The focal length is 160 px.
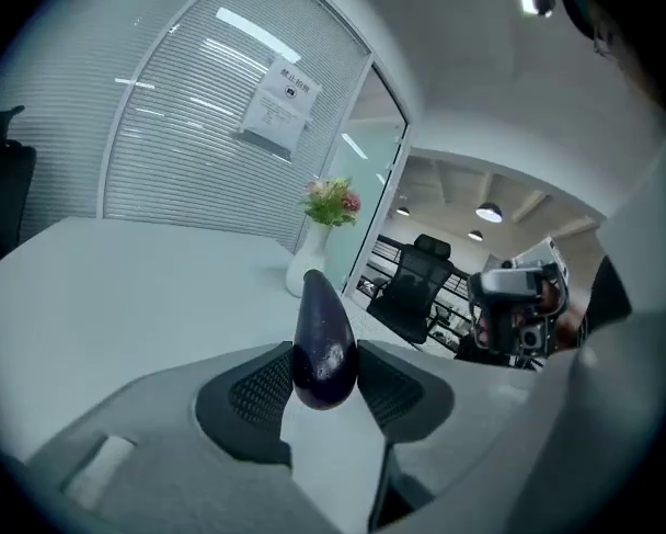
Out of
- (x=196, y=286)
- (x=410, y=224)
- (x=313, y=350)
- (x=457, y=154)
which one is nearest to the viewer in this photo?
(x=313, y=350)

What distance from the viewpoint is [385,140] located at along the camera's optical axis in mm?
1556

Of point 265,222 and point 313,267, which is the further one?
point 265,222

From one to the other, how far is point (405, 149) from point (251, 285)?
209.1 cm

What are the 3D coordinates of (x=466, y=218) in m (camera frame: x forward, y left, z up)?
(4.340, -4.240, 1.500)

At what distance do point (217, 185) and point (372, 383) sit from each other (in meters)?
0.902

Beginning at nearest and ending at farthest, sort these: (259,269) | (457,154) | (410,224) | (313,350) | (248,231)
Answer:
(313,350), (259,269), (248,231), (457,154), (410,224)

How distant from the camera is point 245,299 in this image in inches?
13.53

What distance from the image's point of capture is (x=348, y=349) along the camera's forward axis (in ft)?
0.350

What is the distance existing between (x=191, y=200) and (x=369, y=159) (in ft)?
5.859

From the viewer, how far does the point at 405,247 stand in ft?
5.130

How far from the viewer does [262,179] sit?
773 mm

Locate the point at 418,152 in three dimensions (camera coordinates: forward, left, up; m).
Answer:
(1.667, -1.073, 1.401)

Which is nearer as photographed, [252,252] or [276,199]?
[252,252]

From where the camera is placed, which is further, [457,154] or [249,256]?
[457,154]

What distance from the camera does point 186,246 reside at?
0.441 metres

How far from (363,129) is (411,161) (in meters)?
2.909

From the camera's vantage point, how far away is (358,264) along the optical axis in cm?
193.0

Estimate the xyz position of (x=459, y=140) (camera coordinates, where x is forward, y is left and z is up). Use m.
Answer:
(1.308, -1.432, 1.398)

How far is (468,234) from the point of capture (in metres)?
4.447

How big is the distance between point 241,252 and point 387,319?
1.149 m

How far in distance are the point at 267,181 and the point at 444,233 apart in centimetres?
574.0

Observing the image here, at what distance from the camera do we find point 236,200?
28.58 inches
